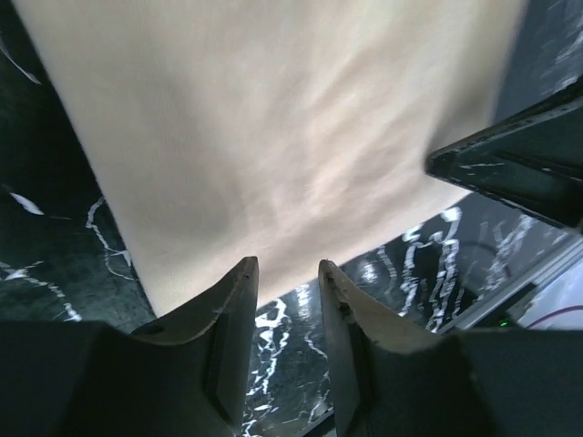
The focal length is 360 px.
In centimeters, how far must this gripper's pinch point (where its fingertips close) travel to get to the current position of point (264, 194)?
4.2

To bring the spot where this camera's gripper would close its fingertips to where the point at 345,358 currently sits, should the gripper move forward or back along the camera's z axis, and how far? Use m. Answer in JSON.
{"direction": "back", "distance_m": 0.072}

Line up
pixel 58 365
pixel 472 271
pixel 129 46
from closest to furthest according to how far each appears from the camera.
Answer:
pixel 58 365 < pixel 129 46 < pixel 472 271

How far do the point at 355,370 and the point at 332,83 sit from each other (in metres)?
0.129

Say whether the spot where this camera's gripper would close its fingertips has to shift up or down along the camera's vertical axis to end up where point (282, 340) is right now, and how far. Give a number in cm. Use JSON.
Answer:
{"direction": "down", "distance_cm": 6.1}

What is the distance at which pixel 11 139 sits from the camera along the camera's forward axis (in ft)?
0.360

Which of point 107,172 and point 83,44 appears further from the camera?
point 107,172

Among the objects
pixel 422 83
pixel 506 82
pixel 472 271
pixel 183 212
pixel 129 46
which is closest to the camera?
pixel 129 46

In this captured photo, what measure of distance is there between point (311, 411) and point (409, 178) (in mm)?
230

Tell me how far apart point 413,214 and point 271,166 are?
0.128 metres

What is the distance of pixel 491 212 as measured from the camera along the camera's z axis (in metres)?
0.330

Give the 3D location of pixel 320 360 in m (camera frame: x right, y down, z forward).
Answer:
(0.022, 0.112, 0.284)

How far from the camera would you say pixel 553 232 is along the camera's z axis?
467 millimetres

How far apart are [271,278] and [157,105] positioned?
0.372 ft

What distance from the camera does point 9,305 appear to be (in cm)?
13.3

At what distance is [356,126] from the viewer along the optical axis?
0.586ft

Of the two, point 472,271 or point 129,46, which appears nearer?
point 129,46

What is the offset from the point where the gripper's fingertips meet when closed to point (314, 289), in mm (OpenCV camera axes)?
(16, 26, 85)

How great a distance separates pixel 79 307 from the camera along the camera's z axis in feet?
0.489

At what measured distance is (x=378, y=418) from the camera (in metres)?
0.060

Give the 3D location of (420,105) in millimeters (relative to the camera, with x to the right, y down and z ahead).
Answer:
(68, -63, 190)

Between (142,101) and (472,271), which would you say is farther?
(472,271)

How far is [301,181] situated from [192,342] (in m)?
0.127

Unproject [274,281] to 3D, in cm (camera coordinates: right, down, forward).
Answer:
(-1.1, 3.5, 20.7)

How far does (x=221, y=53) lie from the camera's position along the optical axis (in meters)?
0.131

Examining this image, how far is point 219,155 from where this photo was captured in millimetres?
150

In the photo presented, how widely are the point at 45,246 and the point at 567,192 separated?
23.5 centimetres
